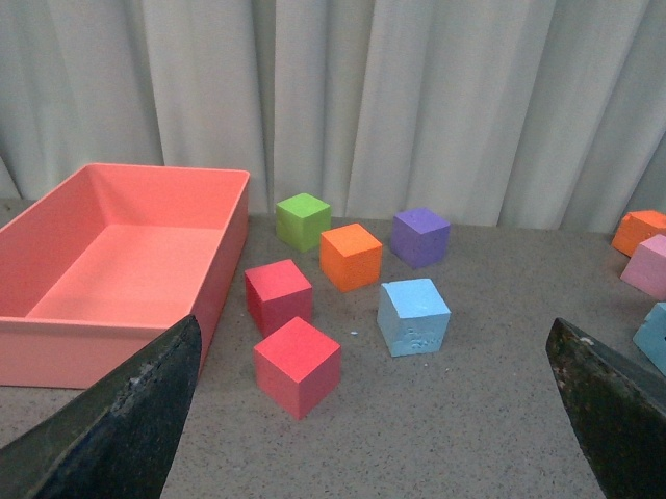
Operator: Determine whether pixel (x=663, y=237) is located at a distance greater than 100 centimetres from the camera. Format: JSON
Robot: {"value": false}
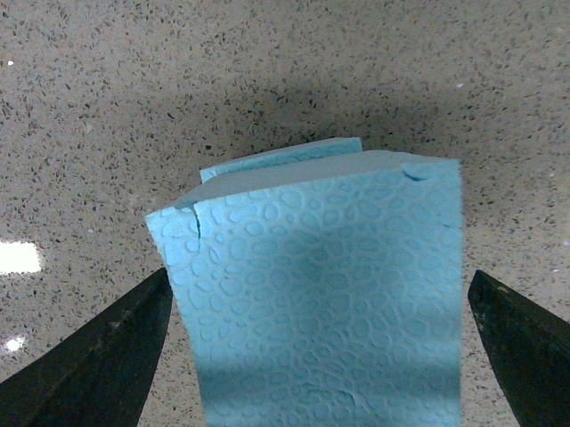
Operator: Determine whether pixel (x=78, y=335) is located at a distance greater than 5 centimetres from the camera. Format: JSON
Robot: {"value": true}
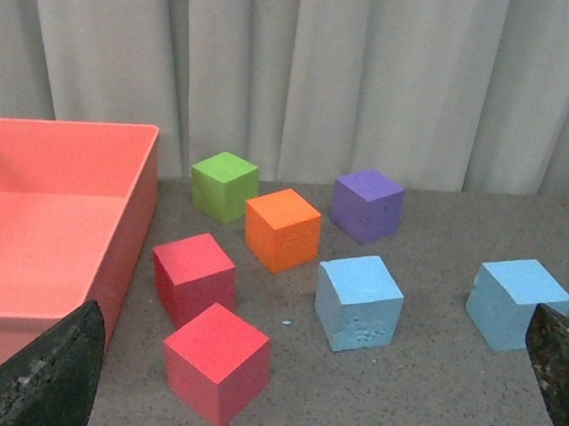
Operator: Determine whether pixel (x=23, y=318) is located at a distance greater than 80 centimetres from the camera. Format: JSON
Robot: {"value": false}
